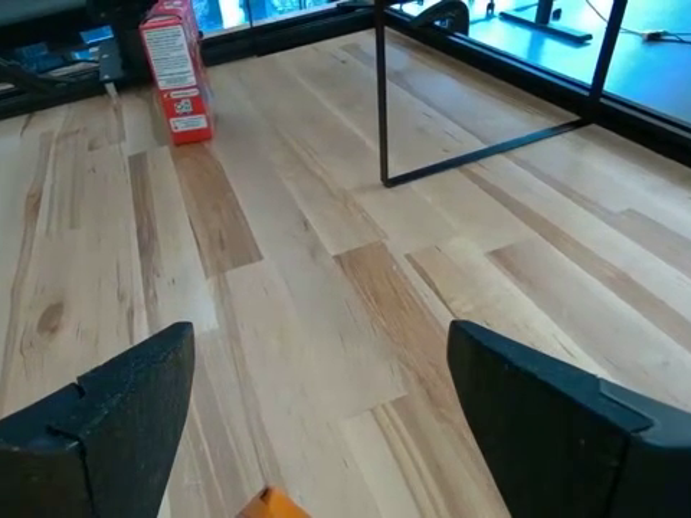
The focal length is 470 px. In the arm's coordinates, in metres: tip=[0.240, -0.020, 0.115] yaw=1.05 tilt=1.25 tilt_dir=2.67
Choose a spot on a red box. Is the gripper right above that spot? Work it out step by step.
Red box: at (169, 30)
Going straight down, the gripper lands: below the image
Offset right in the image ≈ -0.115 m
Offset up in the image ≈ 0.385 m
Image right, in the arm's axes = (cos(yaw), sin(yaw)) = (cos(1.05), sin(1.05)) = (0.498, 0.867)
Image up, in the arm's axes = (-sin(yaw), cos(yaw)) = (-0.867, 0.498)
Move = offset right × image right + offset up × image up = -0.115 × (0.498, 0.867) + 0.385 × (-0.867, 0.498) = (-0.391, 0.092) m
New position = tip + move = (0.240, -0.020) + (-0.391, 0.092) = (-0.151, 0.072) m
Length of the move = √((-0.391)² + 0.092²) = 0.402 m
Lined up (within 0.02 m)? 0.402 ≥ 0.02, so no
